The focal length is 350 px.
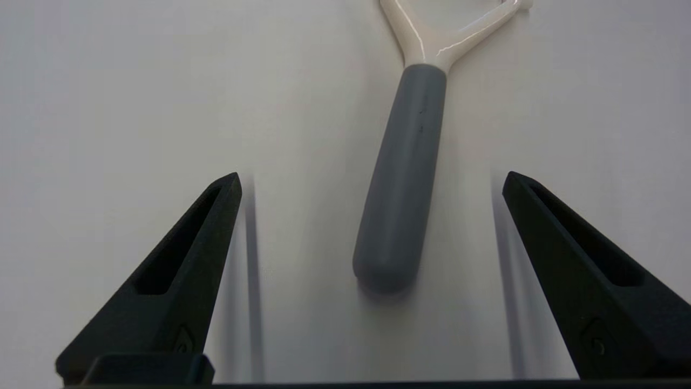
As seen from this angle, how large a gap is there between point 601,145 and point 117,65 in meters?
0.206

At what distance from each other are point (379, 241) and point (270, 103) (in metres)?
0.073

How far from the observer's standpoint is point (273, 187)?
0.461 ft

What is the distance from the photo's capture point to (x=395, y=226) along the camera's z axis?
0.120 meters

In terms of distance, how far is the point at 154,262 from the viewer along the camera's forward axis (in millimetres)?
80

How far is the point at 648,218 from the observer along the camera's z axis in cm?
14.3

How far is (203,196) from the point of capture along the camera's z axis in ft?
0.340

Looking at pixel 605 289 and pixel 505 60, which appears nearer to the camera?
pixel 605 289

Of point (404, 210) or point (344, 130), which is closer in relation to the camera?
point (404, 210)

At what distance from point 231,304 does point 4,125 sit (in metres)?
0.118

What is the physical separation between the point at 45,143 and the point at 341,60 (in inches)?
4.92

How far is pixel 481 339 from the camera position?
137mm

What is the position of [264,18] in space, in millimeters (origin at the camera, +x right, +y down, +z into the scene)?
(-37, -77, 147)

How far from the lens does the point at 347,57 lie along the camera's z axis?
0.481 feet

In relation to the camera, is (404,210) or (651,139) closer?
(404,210)

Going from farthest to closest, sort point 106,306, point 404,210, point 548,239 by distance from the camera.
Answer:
point 404,210 → point 548,239 → point 106,306

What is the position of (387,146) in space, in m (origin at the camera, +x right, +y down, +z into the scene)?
(0.014, -0.020, 0.130)

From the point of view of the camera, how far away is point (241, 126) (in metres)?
0.143

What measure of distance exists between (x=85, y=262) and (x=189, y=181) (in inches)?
1.99

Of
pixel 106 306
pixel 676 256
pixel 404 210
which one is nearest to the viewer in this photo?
pixel 106 306

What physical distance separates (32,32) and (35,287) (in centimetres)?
10.5

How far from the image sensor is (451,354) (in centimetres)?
13.6

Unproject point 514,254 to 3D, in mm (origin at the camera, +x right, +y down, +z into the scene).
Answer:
(66, 22, 140)
